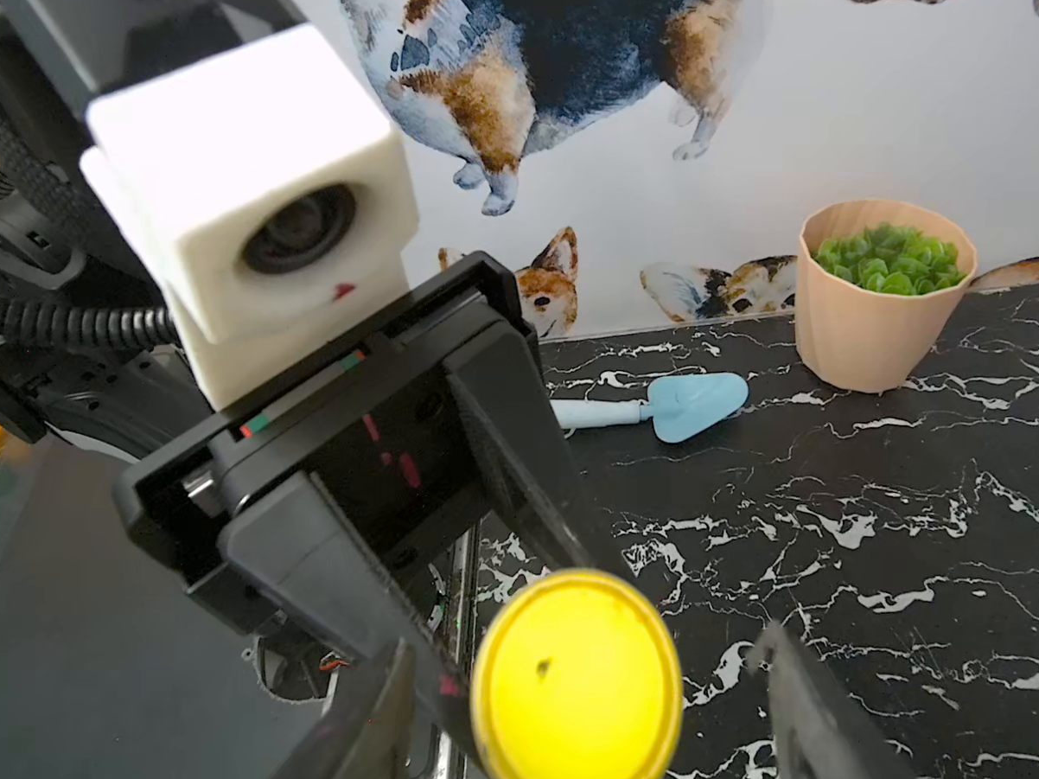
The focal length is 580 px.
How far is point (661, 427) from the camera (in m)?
0.517
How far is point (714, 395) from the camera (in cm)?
51.8
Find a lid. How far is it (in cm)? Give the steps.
Position in the image: (576, 697)
Edge pixels: (470, 700), (683, 700)
Size in pixels = 683 - 470 = 213 px
Actual size ~ 3.1 cm
Depth = focal length * actual size / size in pixels = 580 * 3.1 / 213 = 8.4 cm
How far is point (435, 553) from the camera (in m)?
0.169
